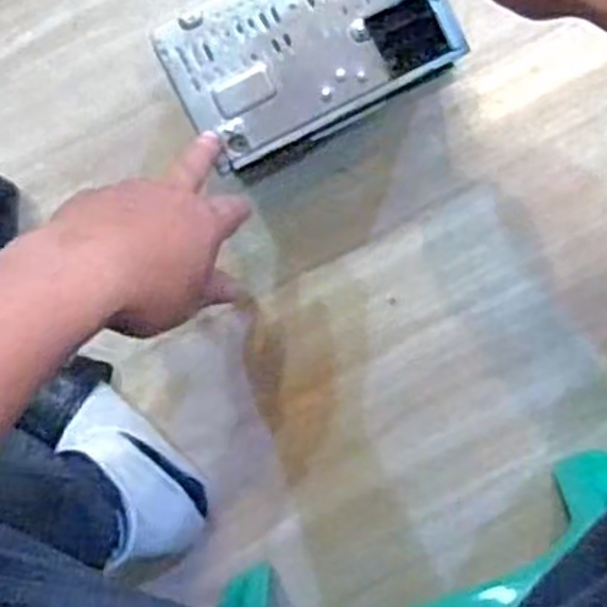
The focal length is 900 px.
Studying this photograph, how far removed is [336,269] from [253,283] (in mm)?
69

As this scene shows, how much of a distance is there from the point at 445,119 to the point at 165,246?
372mm

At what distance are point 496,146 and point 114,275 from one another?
0.42 metres

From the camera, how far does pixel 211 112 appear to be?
55.9cm

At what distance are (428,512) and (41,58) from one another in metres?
0.50

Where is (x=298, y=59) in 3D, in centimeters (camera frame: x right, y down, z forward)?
(-0.4, -15.4, 55.3)

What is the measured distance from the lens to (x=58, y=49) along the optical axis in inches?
29.81

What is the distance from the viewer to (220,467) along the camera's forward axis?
0.78m

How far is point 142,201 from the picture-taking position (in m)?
0.46

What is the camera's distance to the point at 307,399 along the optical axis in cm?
76.5

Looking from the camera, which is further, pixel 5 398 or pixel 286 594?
pixel 286 594

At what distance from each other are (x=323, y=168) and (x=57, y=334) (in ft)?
1.30

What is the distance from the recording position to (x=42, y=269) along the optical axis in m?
0.39

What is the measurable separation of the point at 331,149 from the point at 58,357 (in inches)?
15.86

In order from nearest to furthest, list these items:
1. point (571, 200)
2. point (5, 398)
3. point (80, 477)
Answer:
point (5, 398) < point (80, 477) < point (571, 200)

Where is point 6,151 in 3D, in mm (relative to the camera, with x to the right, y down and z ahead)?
(-253, -132, 767)

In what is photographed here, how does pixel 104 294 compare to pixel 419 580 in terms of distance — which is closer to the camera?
pixel 104 294

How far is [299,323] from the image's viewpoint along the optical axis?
757 millimetres

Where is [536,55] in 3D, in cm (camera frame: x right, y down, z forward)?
(19.0, -20.1, 70.4)

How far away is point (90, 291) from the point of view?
39.5cm

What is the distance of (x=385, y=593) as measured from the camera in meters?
0.77

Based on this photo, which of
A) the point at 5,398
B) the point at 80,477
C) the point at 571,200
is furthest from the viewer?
the point at 571,200
